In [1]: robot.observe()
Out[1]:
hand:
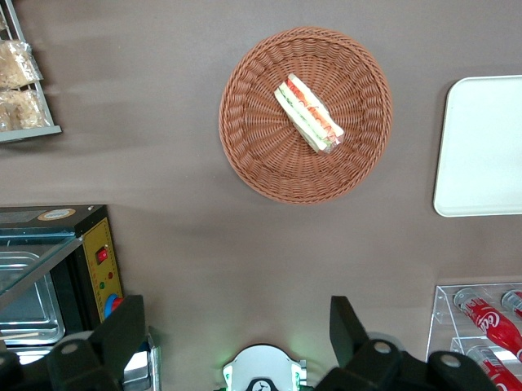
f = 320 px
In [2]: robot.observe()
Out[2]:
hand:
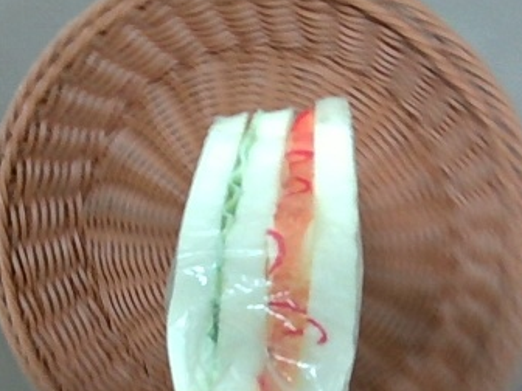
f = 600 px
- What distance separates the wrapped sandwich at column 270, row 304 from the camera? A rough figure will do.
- 15 centimetres
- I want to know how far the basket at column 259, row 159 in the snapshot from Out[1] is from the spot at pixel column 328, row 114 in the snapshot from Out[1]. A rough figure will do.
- 16 centimetres
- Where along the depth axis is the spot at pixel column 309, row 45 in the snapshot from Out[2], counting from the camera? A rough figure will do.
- 33 centimetres
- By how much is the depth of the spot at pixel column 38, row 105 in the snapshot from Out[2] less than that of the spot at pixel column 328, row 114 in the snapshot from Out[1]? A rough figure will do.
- 16 centimetres
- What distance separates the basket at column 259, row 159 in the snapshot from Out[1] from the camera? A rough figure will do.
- 59 centimetres
